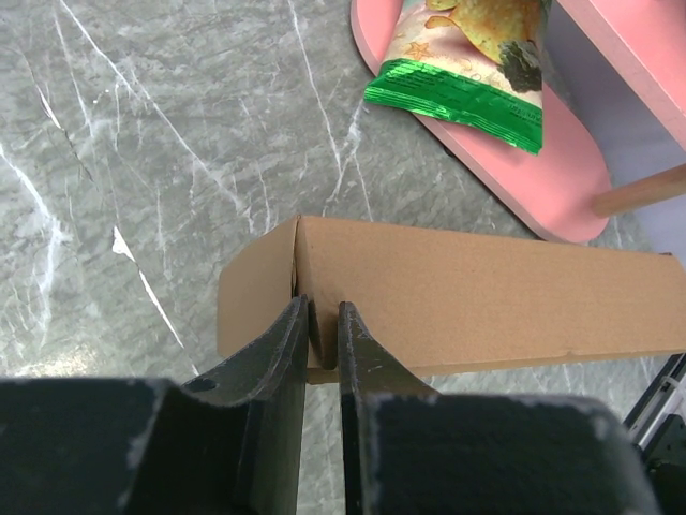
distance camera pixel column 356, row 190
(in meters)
0.396 meters
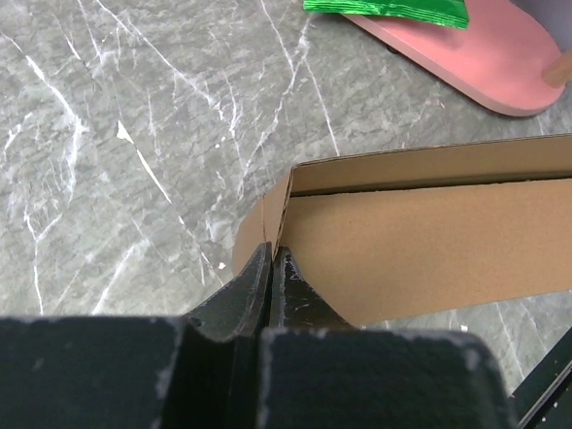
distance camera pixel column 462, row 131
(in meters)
0.453 meters
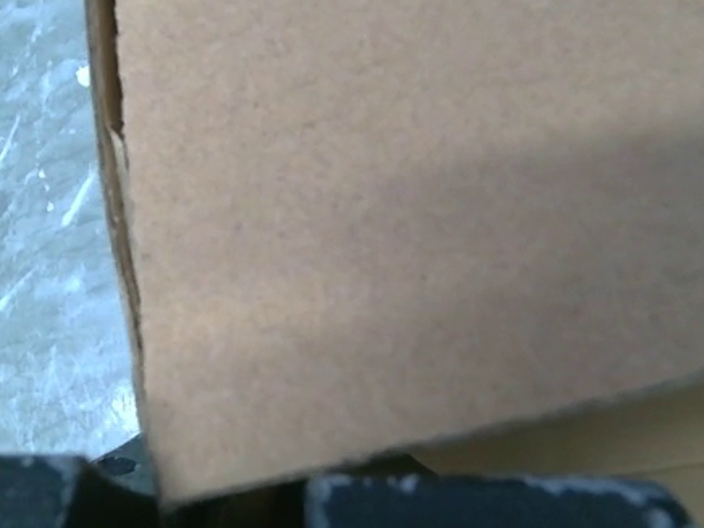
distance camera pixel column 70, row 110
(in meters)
0.267 meters
